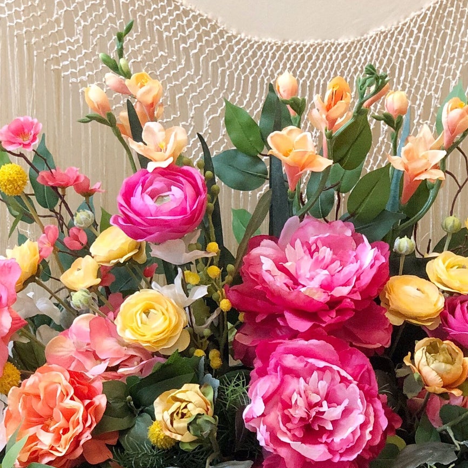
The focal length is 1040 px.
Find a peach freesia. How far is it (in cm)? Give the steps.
Pixel: (297, 153)
Opposite edges: (278, 132), (313, 172)
Apparent size = √((313 - 278)² + (172 - 132)²) = 53 px
Real size ≈ 3.7 cm
Distance from the camera = focal length · real size / apparent size = 1040 · 3.7 / 53 = 72.6 cm
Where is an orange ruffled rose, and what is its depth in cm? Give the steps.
Pixel: (57, 418)
Opposite edges: (24, 381), (97, 463)
Apparent size = √((97 - 24)² + (463 - 381)²) = 110 px
Real size ≈ 7.9 cm
Distance from the camera = focal length · real size / apparent size = 1040 · 7.9 / 110 = 74.7 cm
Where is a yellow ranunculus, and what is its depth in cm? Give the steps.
Pixel: (154, 322)
Opposite edges: (121, 305), (190, 342)
Apparent size = √((190 - 121)² + (342 - 305)²) = 78 px
Real size ≈ 5.6 cm
Distance from the camera = focal length · real size / apparent size = 1040 · 5.6 / 78 = 74.7 cm
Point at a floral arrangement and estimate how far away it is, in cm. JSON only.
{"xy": [297, 363], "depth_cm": 73.1}
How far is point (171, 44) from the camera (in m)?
0.96
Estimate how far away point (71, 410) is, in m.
0.74
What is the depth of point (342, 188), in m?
0.80
